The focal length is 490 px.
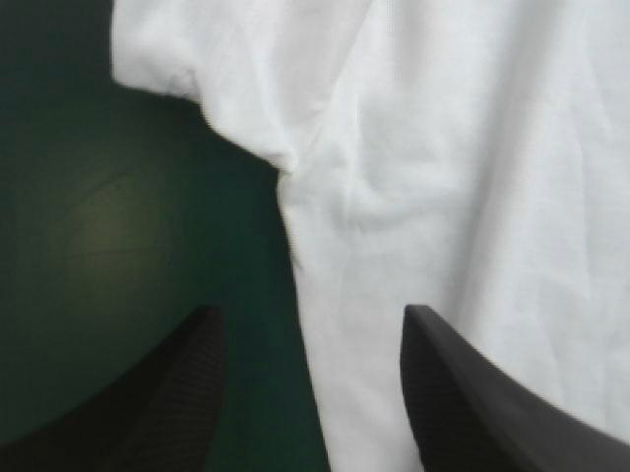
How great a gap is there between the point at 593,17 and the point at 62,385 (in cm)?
23.6

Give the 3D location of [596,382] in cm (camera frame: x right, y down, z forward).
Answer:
(11.0, 6.6, 18.9)

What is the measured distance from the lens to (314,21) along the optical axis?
0.550ft

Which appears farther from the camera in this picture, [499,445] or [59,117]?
[59,117]

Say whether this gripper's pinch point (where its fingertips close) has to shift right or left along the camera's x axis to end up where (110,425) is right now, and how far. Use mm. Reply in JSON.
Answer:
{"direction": "left", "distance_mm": 30}

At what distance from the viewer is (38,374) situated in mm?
190

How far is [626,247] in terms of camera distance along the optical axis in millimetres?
180

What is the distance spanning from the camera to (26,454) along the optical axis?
0.201 ft

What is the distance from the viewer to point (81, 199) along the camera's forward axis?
17.8cm

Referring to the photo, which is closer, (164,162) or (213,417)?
(213,417)

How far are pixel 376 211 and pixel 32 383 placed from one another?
5.82 inches

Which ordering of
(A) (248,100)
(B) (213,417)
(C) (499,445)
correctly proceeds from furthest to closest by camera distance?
(A) (248,100)
(B) (213,417)
(C) (499,445)

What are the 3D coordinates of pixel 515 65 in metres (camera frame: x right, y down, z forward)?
(0.071, -0.051, 0.171)

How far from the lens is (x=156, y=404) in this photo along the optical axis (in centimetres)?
7.5

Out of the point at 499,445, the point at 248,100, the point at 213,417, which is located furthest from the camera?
the point at 248,100

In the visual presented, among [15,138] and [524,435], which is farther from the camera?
[15,138]

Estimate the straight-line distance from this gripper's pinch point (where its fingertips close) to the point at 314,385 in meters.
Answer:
0.078

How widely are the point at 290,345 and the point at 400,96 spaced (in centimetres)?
10.2

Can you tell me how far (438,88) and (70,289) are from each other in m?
0.154

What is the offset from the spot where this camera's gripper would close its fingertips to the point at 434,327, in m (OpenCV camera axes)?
(0.024, -0.007, -0.018)

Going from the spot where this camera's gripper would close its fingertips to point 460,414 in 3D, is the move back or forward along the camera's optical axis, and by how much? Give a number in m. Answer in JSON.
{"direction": "back", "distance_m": 0.040}

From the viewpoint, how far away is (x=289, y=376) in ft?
0.621

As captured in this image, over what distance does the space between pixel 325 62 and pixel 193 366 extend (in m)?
0.116

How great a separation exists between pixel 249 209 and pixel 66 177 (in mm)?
67

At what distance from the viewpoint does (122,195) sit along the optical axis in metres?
0.178

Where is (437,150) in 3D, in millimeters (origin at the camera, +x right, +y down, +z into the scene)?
(45, -22, 175)

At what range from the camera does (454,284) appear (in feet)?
0.602
